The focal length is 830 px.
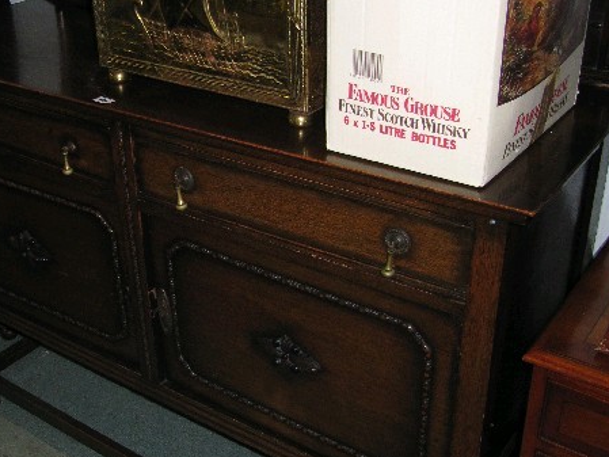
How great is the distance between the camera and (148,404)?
2597mm

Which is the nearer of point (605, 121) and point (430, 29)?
point (430, 29)

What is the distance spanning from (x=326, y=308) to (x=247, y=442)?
1.54 ft

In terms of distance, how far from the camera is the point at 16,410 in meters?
2.59

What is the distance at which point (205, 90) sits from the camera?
1631mm

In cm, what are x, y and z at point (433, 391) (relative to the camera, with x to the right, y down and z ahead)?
(23, 29, 150)

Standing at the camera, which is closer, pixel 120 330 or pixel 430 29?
pixel 430 29

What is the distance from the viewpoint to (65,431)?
2368 millimetres

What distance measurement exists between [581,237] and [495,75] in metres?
0.64

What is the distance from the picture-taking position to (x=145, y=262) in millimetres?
1787

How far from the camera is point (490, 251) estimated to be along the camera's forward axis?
1.30 meters

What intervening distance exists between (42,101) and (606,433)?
1.23m

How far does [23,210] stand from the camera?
1.97 metres

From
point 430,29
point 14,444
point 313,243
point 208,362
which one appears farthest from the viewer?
point 14,444

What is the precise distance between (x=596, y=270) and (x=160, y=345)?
3.14 feet

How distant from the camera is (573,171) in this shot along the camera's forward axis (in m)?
1.35

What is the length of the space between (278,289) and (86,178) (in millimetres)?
503

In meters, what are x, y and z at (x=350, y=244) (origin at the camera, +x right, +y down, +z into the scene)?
(0.08, 0.03, 1.44)

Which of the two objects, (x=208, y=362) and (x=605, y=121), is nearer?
(x=605, y=121)

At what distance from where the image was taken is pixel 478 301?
53.5 inches

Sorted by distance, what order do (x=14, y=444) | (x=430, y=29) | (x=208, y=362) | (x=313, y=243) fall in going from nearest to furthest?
(x=430, y=29)
(x=313, y=243)
(x=208, y=362)
(x=14, y=444)

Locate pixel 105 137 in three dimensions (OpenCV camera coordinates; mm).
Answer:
(-410, -187, 1676)

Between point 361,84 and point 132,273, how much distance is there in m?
0.78
